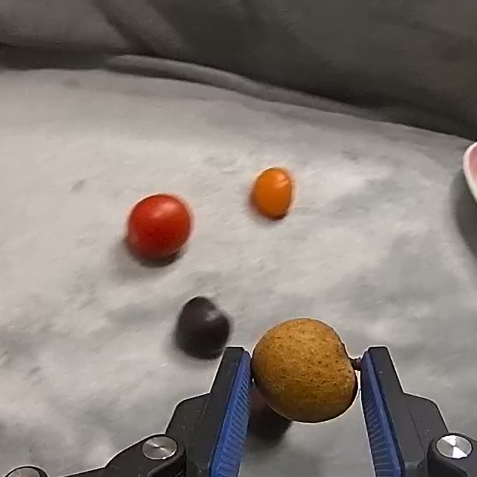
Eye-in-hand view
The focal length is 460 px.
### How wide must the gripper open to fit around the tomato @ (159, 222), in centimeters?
3.0 centimeters

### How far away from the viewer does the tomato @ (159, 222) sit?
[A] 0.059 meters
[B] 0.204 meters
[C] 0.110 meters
[B]

